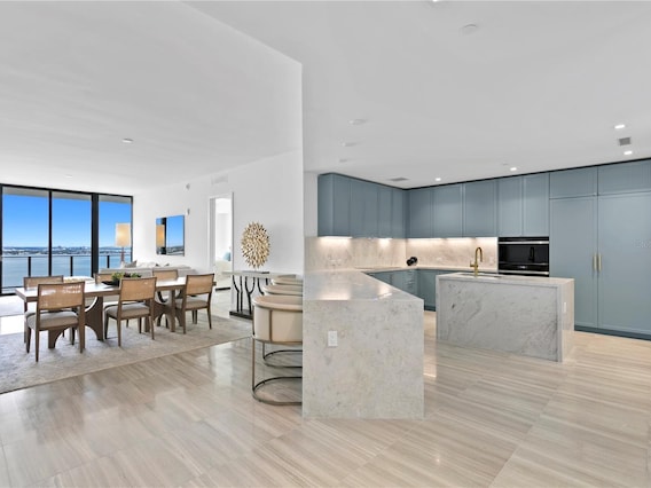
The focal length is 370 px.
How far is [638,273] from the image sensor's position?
530 cm

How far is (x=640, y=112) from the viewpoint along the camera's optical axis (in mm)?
3501

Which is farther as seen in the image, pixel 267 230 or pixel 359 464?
pixel 267 230

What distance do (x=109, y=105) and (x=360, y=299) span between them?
334 centimetres

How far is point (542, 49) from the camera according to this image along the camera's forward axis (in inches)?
92.6

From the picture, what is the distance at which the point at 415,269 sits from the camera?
7.26m

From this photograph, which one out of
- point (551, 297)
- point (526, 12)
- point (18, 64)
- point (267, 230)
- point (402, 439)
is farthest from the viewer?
point (267, 230)

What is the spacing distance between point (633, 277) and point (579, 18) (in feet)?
15.6

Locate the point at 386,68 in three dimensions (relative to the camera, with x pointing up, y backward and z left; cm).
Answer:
(124, -261, -43)

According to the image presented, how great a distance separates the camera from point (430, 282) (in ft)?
23.4

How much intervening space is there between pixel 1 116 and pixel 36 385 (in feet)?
10.1

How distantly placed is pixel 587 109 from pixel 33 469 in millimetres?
4897

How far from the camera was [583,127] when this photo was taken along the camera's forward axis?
390cm

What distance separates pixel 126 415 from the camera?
2635mm

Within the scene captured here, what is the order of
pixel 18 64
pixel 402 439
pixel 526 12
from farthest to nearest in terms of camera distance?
pixel 18 64, pixel 402 439, pixel 526 12

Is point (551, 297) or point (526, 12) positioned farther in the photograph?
point (551, 297)

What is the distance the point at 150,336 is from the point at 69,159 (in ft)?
11.9

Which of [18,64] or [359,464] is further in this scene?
[18,64]

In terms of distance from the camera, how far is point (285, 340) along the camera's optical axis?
2909 mm

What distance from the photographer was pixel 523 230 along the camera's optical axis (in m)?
6.37

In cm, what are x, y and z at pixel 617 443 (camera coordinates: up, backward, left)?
(-127, -241, -185)

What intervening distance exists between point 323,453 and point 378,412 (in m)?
0.60

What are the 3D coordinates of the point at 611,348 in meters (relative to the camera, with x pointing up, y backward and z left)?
(-1.31, -4.73, -3.56)
